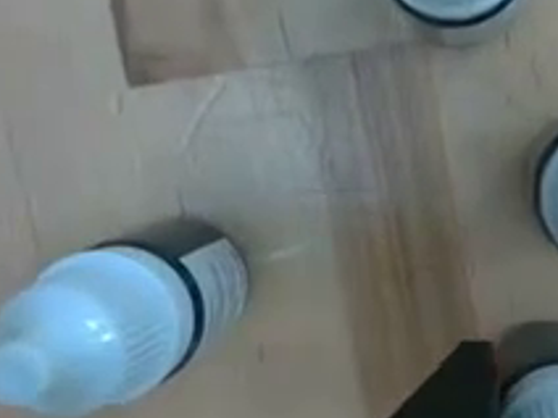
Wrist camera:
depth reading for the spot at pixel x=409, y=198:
125 millimeters
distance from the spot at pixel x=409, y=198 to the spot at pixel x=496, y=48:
25 millimeters
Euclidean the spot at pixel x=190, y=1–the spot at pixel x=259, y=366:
54 millimeters
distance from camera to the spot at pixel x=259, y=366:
132 millimeters
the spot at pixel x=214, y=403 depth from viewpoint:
134 millimeters
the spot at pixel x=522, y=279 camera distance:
122 millimeters
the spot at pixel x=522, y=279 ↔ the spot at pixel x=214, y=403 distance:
50 millimeters
